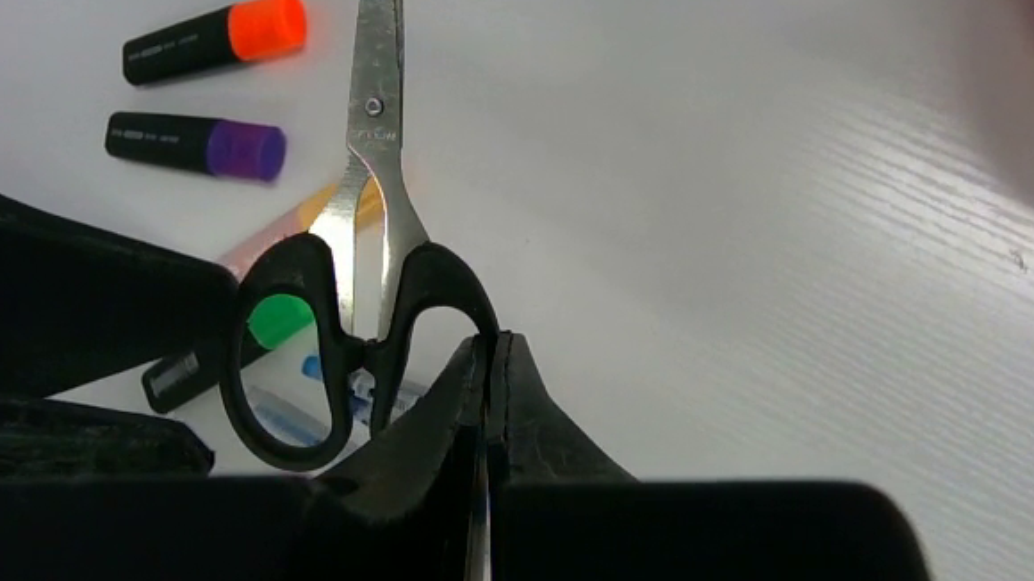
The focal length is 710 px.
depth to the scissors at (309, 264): 14 cm
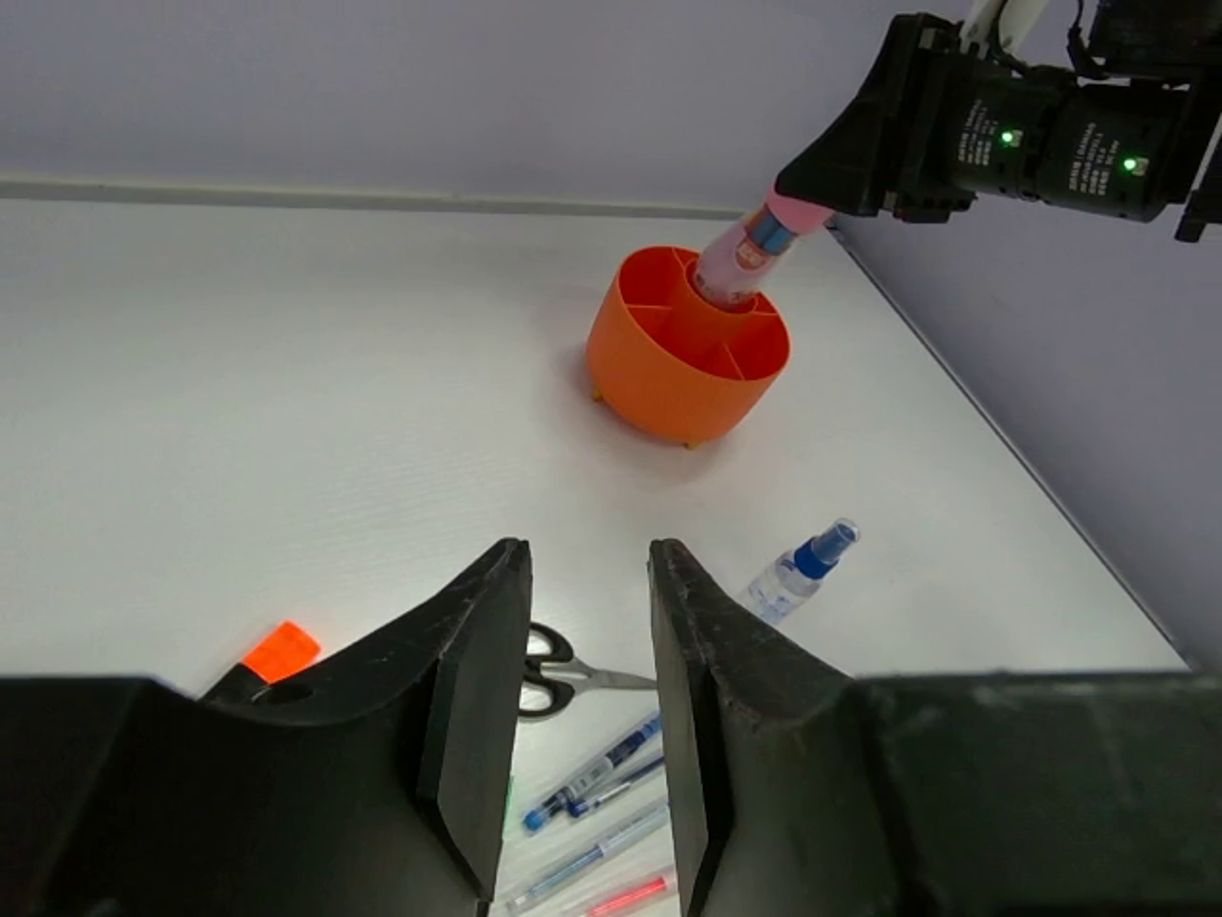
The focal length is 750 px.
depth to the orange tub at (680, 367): 53 cm
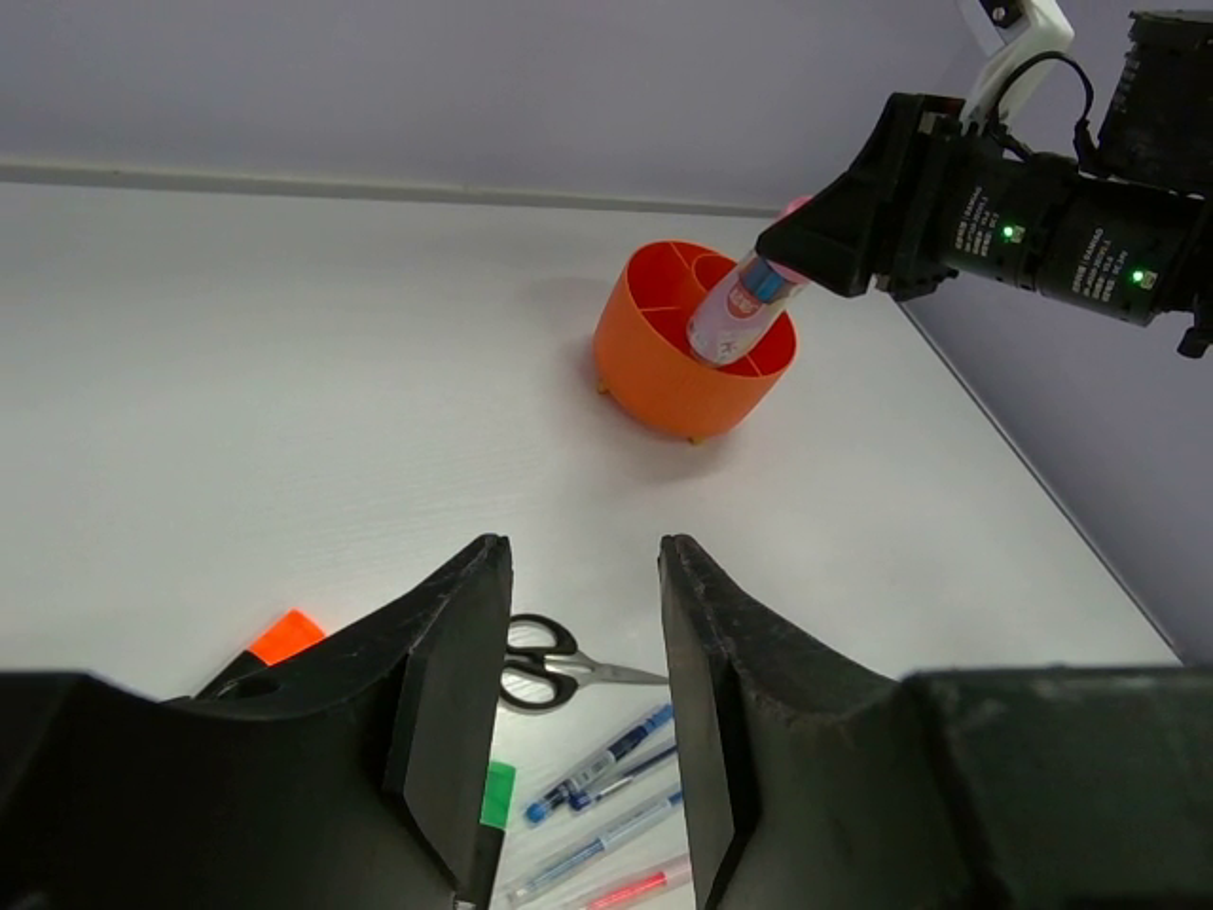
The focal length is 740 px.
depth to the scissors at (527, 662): 44 cm
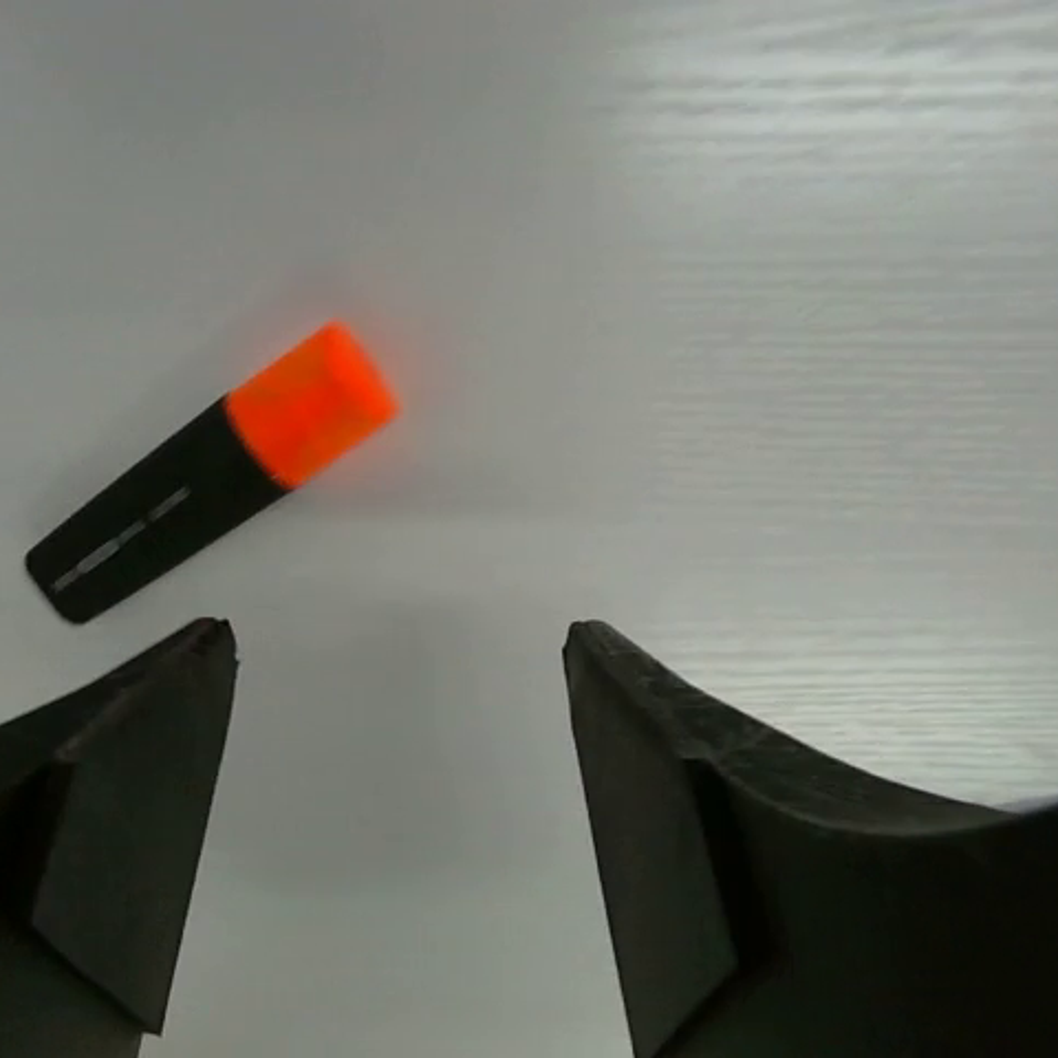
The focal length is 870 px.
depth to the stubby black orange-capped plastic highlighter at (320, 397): 19 cm
